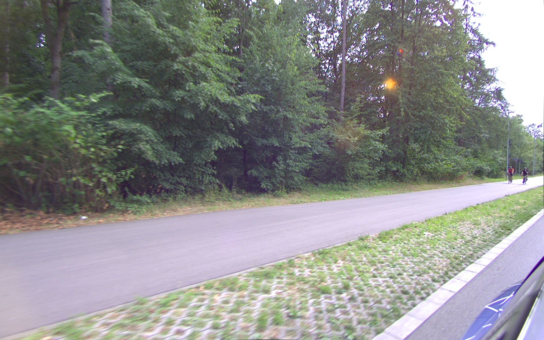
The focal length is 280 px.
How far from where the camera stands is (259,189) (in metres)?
13.2

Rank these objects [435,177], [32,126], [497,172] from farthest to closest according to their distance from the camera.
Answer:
[497,172] > [435,177] > [32,126]

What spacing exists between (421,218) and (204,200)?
660 centimetres

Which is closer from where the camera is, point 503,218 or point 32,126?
point 32,126

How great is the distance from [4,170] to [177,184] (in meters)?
4.83

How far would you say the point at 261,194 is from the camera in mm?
11239

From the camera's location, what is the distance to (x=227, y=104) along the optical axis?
9558mm

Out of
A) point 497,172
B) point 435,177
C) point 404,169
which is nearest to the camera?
point 404,169

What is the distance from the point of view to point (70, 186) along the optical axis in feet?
23.0

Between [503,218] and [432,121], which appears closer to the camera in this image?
[503,218]

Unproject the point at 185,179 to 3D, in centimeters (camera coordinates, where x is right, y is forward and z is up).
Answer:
(-299, 1015, -43)

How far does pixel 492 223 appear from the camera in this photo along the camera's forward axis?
7.46 metres

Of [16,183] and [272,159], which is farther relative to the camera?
[272,159]

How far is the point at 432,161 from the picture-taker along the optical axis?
83.4ft

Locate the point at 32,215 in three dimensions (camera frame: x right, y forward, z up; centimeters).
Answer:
(-502, 598, -100)

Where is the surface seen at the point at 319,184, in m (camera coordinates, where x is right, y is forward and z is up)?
(2.71, 15.03, -0.90)

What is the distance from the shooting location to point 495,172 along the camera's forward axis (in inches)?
1429

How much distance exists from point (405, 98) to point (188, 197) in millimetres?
16439

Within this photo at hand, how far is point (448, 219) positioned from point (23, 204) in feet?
35.2

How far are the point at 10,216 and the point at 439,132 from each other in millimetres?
24776

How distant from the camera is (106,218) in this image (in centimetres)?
640

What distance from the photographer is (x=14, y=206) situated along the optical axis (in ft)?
21.4

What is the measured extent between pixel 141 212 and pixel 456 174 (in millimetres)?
27119
